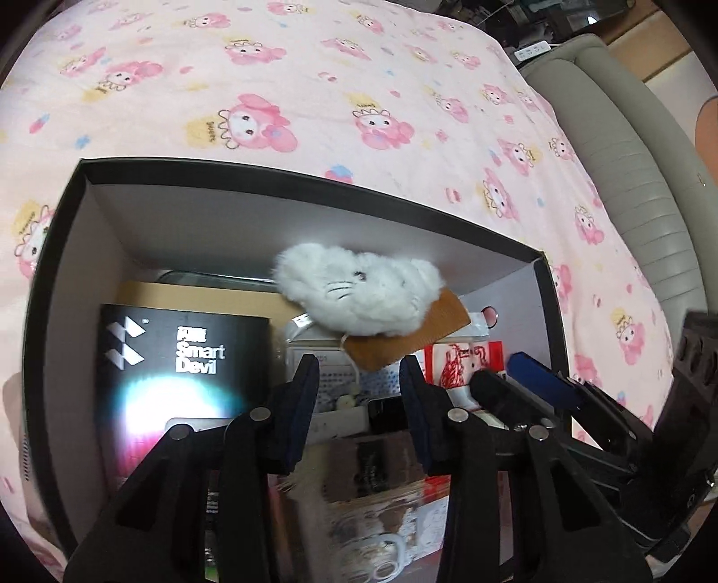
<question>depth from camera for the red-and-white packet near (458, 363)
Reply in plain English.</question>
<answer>Close to 191 millimetres.</answer>
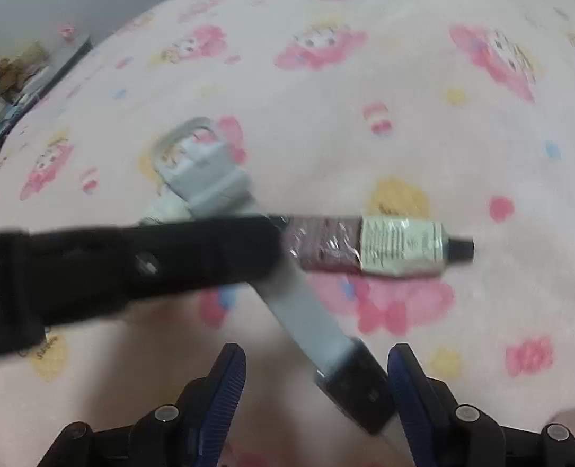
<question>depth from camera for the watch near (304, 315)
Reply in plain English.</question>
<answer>Close to 104 millimetres.</answer>
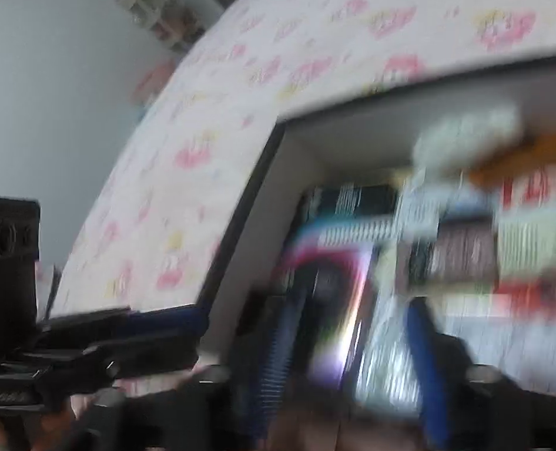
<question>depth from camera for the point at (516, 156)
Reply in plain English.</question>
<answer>Close to 232 millimetres.</answer>
